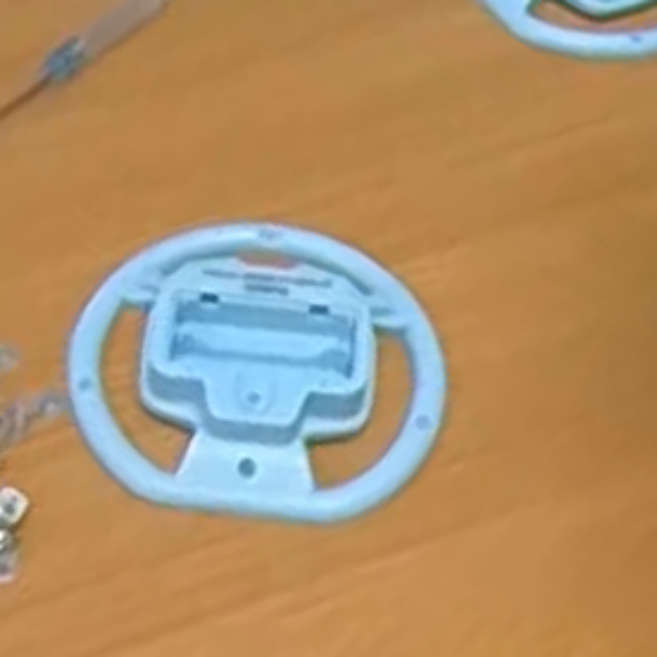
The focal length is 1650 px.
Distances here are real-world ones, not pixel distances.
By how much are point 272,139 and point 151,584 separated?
16.6 cm

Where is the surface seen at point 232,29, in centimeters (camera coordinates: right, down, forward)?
(-3.3, -10.3, 56.4)

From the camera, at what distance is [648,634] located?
0.44 m

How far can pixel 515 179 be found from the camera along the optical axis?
53.1 cm

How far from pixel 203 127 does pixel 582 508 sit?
0.17 m

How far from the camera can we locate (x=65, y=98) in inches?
21.24

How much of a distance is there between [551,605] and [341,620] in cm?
5.4

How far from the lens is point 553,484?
0.46m

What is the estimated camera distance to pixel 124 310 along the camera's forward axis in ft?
1.56

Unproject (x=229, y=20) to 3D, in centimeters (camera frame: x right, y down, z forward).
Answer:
(-3.4, -10.6, 56.6)

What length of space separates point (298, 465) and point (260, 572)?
31 millimetres

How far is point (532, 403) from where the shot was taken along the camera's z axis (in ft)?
1.57

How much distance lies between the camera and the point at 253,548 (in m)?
0.44

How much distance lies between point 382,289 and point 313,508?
0.08 metres

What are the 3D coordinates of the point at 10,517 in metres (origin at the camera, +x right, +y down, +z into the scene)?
(-0.083, 0.050, 0.430)

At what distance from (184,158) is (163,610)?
0.529ft

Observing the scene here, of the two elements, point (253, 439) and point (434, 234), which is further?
point (434, 234)

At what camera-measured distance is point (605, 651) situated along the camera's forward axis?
434 mm

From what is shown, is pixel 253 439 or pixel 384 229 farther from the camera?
pixel 384 229

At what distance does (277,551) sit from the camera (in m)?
0.44
